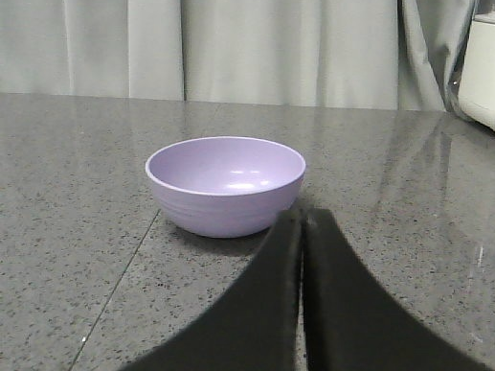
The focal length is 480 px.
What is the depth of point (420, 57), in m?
0.83
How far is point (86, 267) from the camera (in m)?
0.35
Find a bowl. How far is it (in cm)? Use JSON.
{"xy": [220, 186], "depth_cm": 45.3}
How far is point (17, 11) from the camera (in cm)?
79.1
